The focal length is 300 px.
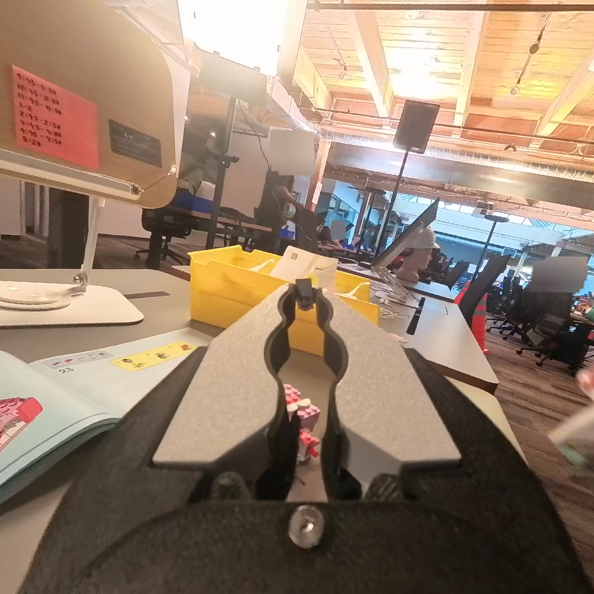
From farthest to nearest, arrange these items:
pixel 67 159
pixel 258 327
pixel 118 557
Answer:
pixel 67 159, pixel 258 327, pixel 118 557

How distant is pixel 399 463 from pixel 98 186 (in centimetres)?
45.0

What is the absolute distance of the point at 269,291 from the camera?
0.435 metres

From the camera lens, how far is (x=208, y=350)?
9.4 centimetres

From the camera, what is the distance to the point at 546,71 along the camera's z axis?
12.687 feet

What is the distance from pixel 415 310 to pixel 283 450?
0.929 meters

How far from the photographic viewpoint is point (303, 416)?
8.84 inches

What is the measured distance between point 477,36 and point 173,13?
313.3 centimetres

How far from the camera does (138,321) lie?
417 mm

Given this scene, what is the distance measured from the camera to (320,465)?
0.746 ft

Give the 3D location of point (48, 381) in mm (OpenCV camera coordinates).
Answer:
(-178, 63, 224)

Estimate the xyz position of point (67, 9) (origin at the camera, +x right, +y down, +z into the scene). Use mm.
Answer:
(-257, -322, 387)

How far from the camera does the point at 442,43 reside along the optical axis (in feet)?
12.945

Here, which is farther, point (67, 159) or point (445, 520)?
point (67, 159)

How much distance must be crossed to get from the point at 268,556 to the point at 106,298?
1.647 ft

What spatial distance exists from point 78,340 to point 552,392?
3629 millimetres

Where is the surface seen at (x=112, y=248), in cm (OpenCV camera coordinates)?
(-228.2, -56.2, 397.4)

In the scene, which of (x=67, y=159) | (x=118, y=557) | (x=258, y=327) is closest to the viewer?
(x=118, y=557)

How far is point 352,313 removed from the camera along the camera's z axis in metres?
0.111

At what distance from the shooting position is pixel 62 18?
0.382 metres

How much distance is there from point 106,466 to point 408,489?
0.062 metres

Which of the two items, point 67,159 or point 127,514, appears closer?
point 127,514
